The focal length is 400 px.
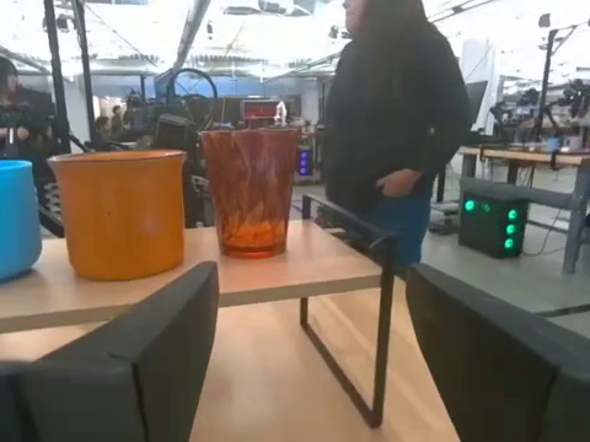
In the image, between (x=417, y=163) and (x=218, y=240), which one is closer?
(x=218, y=240)

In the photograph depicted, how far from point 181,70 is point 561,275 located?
3.654m

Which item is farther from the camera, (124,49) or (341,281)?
(124,49)

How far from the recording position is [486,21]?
375.2 cm

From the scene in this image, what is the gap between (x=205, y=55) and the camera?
4.005 metres

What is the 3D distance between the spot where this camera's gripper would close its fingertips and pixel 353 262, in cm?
24.6

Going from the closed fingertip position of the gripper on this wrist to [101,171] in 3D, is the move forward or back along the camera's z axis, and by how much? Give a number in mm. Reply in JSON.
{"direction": "forward", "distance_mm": 168}

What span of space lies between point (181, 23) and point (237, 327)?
408.9cm

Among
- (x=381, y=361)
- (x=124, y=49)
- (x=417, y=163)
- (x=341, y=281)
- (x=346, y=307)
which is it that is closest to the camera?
(x=341, y=281)

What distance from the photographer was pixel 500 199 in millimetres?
2811

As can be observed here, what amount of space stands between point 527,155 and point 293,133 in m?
2.824

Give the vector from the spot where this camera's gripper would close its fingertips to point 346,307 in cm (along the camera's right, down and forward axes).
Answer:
(7.2, 11.1, 49.0)

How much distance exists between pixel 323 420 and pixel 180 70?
13.616ft

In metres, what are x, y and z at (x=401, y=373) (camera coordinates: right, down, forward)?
(0.116, 0.169, 0.444)

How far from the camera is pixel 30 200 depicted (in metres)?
0.312

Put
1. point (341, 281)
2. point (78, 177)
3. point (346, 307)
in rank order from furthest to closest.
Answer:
1. point (346, 307)
2. point (341, 281)
3. point (78, 177)

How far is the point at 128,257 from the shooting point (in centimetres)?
30.4

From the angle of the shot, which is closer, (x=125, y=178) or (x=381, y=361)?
(x=125, y=178)

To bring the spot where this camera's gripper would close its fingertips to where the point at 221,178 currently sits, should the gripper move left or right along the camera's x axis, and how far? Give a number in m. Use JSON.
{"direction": "left", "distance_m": 0.069}

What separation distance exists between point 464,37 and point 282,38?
1763 mm

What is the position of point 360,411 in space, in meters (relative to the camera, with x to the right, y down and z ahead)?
(0.061, 0.180, 0.376)

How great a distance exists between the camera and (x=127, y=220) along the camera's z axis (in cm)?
29.5

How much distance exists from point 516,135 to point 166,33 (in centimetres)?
330.9

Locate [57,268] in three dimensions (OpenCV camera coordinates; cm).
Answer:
(-20.9, 4.2, 33.0)

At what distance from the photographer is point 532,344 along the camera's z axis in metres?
0.068

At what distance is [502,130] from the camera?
3.085 metres

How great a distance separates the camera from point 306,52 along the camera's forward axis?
13.976ft
